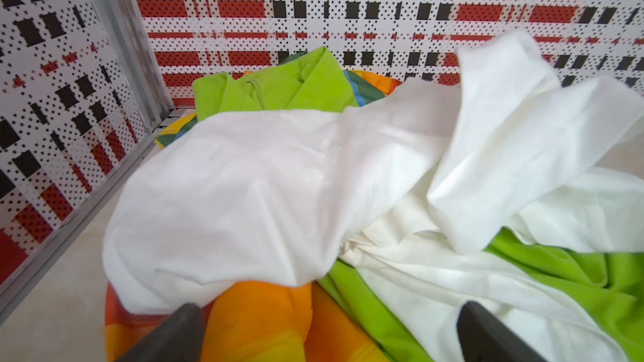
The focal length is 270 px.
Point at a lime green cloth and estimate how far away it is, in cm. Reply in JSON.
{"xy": [306, 83], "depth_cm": 31.4}
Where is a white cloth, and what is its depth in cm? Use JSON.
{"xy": [423, 169], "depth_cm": 17.1}
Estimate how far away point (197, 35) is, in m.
0.42
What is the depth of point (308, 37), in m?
0.43
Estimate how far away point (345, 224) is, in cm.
13.8
